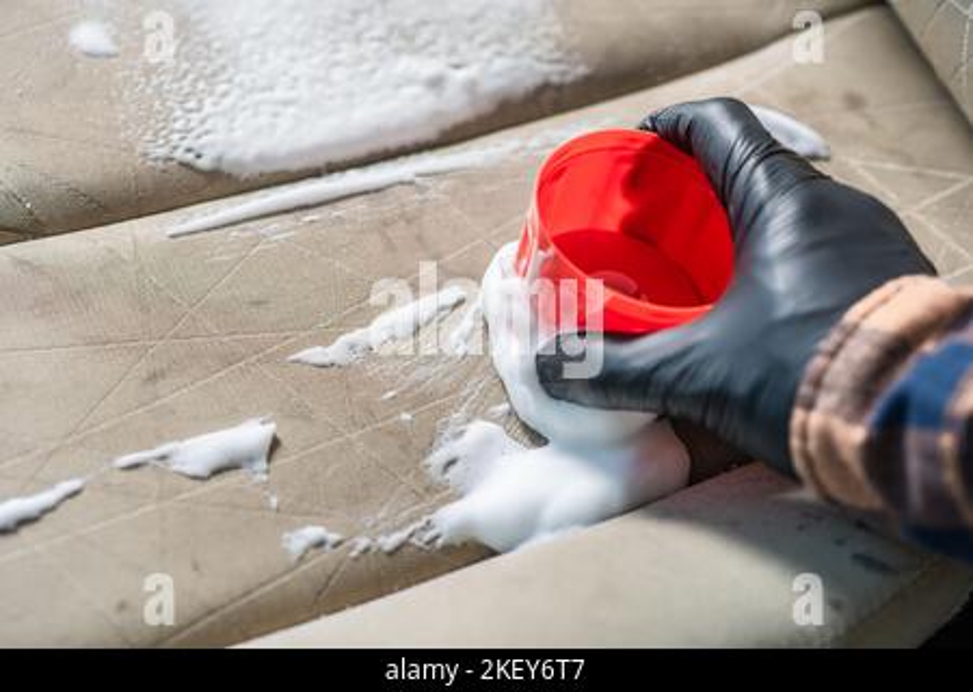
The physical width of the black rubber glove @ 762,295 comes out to 10.0 centimetres.
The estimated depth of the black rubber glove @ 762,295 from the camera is 62.4 centimetres.
